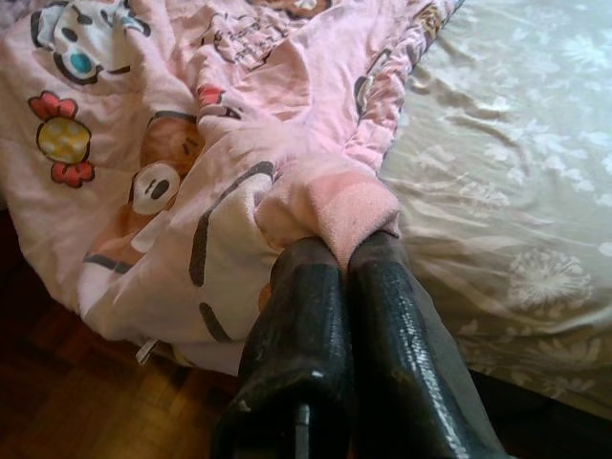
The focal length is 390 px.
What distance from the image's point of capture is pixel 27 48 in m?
0.479

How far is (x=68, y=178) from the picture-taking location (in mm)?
509

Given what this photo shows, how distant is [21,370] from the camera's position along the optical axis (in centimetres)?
85.2

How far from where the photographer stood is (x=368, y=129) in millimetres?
549

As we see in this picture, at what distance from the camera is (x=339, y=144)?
523mm

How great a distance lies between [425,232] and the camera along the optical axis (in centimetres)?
48.2

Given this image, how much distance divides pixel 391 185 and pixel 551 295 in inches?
9.34

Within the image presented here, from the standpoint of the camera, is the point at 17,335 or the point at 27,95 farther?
the point at 17,335

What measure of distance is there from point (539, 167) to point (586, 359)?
0.864 feet

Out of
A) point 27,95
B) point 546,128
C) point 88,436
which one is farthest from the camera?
point 88,436

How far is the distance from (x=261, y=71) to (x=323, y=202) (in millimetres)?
543

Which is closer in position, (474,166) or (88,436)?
(474,166)

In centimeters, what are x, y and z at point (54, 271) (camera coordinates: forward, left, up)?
(48.3, 31.5, -5.8)

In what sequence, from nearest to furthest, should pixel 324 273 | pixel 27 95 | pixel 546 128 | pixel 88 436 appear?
pixel 324 273, pixel 27 95, pixel 546 128, pixel 88 436

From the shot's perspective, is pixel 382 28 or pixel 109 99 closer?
pixel 109 99

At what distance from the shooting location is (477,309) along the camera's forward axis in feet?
1.570

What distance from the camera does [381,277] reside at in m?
0.064

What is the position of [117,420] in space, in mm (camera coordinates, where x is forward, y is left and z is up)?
(820, 399, -420)

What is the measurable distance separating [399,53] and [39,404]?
3.366ft

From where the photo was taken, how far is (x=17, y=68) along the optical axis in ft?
1.554

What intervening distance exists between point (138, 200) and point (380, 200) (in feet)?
1.529

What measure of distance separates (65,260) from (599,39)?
3.430ft

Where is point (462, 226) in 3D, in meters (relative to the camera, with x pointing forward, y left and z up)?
(0.487, -0.204, -0.001)
